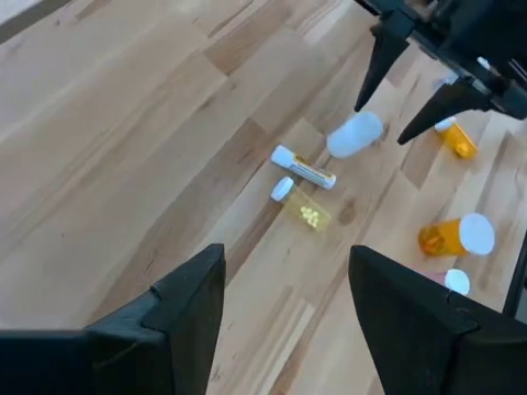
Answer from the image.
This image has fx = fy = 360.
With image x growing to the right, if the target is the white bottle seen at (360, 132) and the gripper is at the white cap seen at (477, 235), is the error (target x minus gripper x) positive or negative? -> negative
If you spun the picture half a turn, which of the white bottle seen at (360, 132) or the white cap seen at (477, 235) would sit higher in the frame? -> the white cap
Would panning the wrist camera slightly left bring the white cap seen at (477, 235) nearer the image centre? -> no
